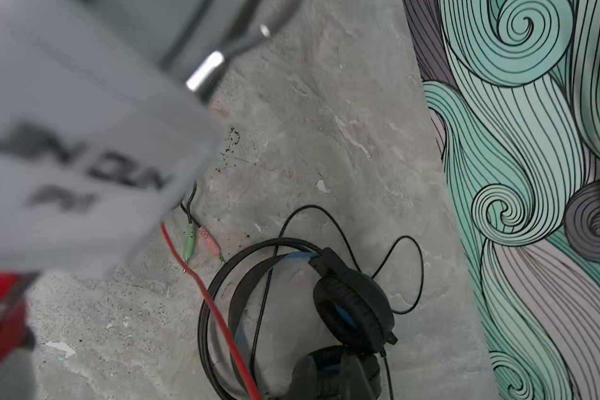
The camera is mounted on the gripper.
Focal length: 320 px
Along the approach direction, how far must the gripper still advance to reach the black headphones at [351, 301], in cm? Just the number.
21.2
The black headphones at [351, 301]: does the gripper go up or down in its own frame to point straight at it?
down
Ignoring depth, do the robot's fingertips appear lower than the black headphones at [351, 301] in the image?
yes
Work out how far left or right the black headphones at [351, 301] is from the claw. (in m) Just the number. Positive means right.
0.030
